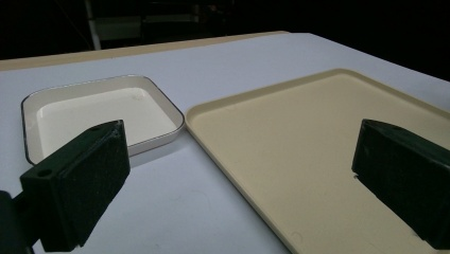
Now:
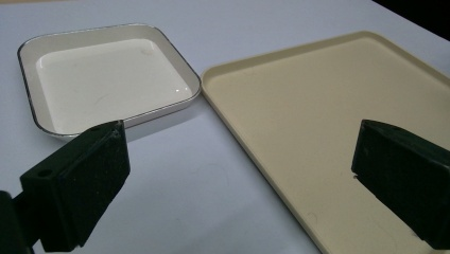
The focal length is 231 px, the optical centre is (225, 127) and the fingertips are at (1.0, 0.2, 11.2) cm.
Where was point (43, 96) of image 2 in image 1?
[39, 140]
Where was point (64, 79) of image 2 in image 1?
[60, 125]
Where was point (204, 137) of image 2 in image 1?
[187, 166]
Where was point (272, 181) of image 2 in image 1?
[254, 204]
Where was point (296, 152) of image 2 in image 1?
[279, 176]
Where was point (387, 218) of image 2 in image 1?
[379, 235]
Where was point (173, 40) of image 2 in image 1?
[161, 87]
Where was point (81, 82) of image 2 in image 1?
[75, 125]
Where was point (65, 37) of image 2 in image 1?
[64, 89]
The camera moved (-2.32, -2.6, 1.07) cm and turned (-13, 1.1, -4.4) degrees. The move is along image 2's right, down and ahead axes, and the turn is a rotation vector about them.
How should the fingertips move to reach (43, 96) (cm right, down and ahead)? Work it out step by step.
In image 1: (39, 140)
Lens distortion: small
Corrected for the turn = (39, 140) rotated by (13, -1.1, 4.4) degrees = (29, 72)
Parallax in y = 72 - 96 = -24 px
Pixels from centre = 72 - 127 = -55 px
Depth = (focal length × move down - pixels from centre × move ahead) / parallax = (231 × (-2.6) - (-55) × 1.07) / (-24) = (-600.6 - (-58.85)) / (-24) = -541.75 / (-24) = 22.6 cm
Right of the camera ≈ -18.0 cm
Down from the camera ≈ -3.0 cm
Offset = (right, down, depth) - fingertips = (-18.0, -3.0, 22.6) - (1.0, 0.2, 11.2) = (-19.0, -3.2, 11.4) cm
Between the fingers? no
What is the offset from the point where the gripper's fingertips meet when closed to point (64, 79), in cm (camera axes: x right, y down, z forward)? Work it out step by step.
In image 1: (60, 125)
Lens distortion: small
Corrected for the turn = (60, 125) rotated by (13, -1.1, 4.4) degrees = (50, 57)
Parallax in y = 57 - 79 = -22 px
Pixels from centre = 57 - 127 = -70 px
Depth = (focal length × move down - pixels from centre × move ahead) / parallax = (231 × (-2.6) - (-70) × 1.07) / (-22) = (-600.6 - (-74.9)) / (-22) = -525.7 / (-22) = 23.9 cm
Right of the camera = (x - centre x) × depth / focal length = (64 - 225) × 23.9 / 231 = -16.7 cm
Down from the camera = (y - centre y) × depth / focal length = (79 - 127) × 23.9 / 231 = -5.0 cm
Offset = (right, down, depth) - fingertips = (-16.7, -5.0, 23.9) - (1.0, 0.2, 11.2) = (-17.7, -5.2, 12.7) cm
Between the fingers? no
